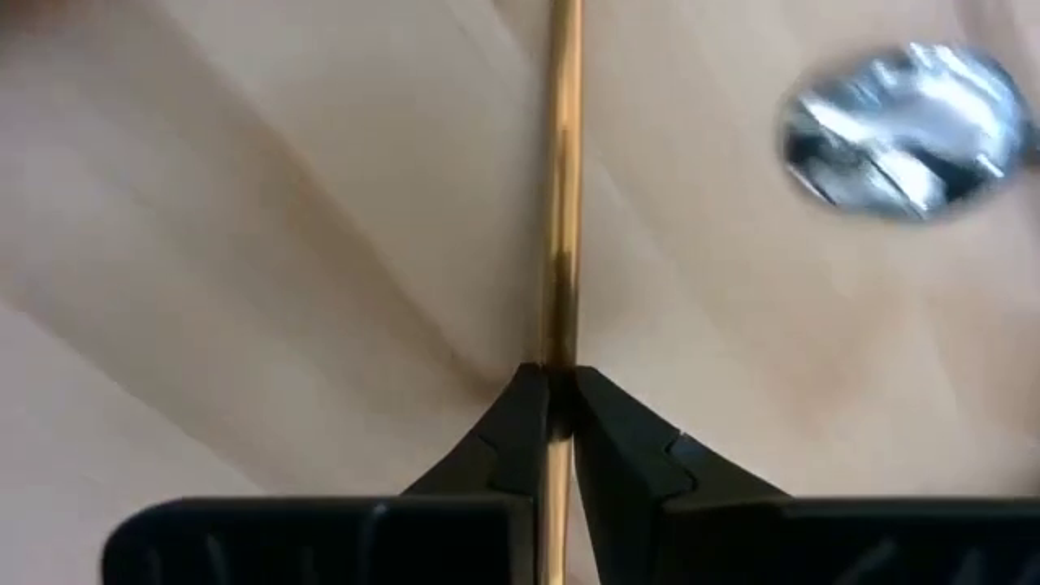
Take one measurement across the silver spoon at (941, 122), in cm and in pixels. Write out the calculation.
Physical span ≈ 5.2 cm
Endpoints: (799, 179), (1019, 91)
Apparent span = sqrt((1019 - 799)^2 + (179 - 91)^2) = 237 px
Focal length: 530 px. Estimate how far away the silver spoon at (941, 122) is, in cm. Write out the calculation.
Depth = focal length * physical span / apparent span = 530 * 5.2 / 237 = 11.6 cm
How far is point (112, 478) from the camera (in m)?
0.094
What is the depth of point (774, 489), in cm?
6.1
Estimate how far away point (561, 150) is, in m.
0.098
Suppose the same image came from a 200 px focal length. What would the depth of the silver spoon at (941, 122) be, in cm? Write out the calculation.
Depth = focal length * physical span / apparent span = 200 * 5.2 / 237 = 4.4 cm
